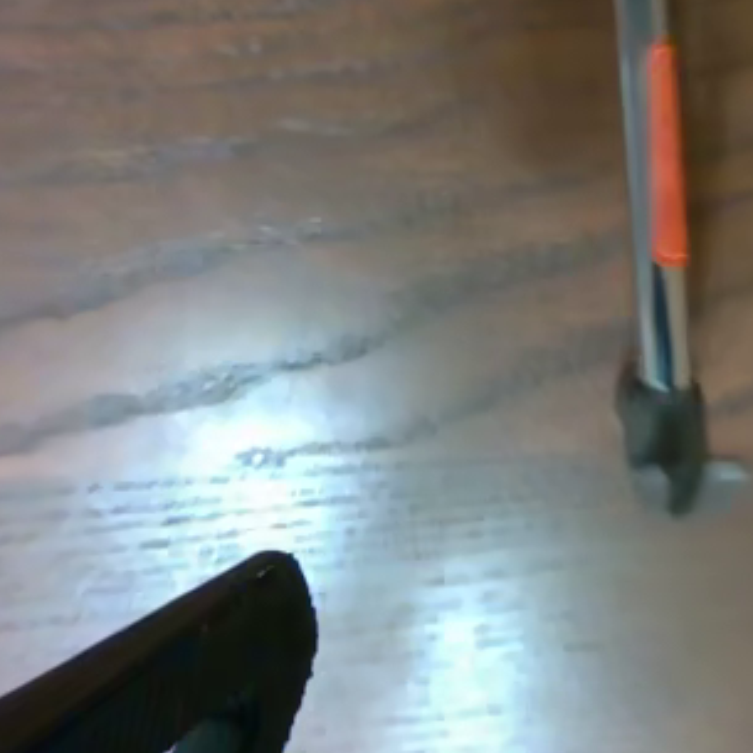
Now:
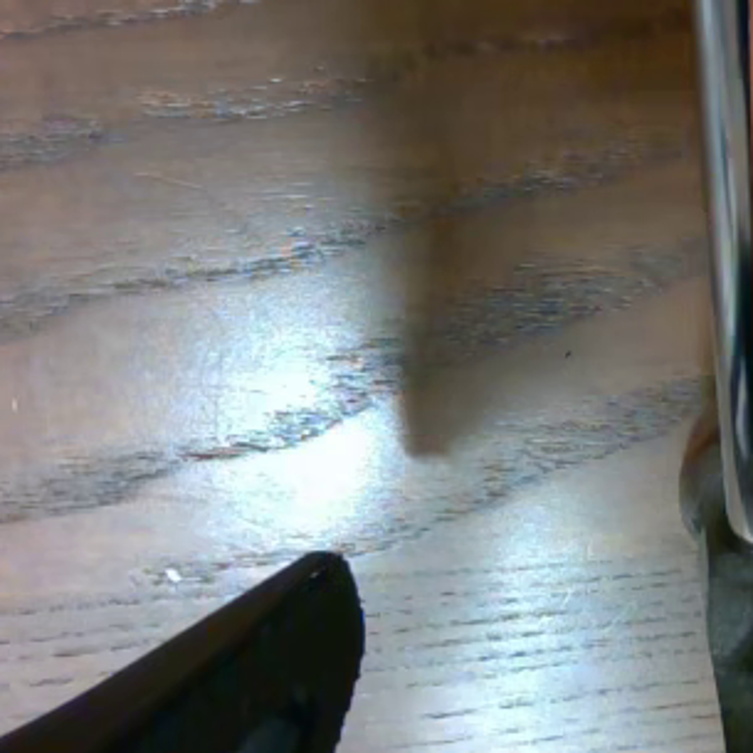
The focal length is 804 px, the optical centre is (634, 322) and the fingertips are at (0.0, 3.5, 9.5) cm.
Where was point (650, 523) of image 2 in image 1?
[592, 427]
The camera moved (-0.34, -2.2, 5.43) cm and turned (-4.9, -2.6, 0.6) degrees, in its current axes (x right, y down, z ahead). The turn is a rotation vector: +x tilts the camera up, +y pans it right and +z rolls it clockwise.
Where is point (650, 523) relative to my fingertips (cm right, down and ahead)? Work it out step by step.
Same point in image 1: (592, 427)
Lens distortion: small
Without the rotation = (592, 427) rotated by (4.9, 2.6, -0.6) degrees = (629, 358)
Parallax in y = 358 - 523 = -165 px
Pixels from centre = 358 - 322 = 36 px
Depth = (focal length * move down - pixels from centre * move ahead) / parallax = (804 * (-2.2) - 36 * 5.43) / (-165) = (-1768.8 - 195.48) / (-165) = -1964.28 / (-165) = 11.9 cm
Right of the camera = (x - centre x) * depth / focal length = (650 - 634) * 11.9 / 804 = 0.2 cm
Down from the camera = (y - centre y) * depth / focal length = (523 - 322) * 11.9 / 804 = 3.0 cm
Offset = (right, down, depth) - fingertips = (0.2, 3.0, 11.9) - (0.0, 3.5, 9.5) = (0.2, -0.5, 2.4) cm
Between the fingers? no
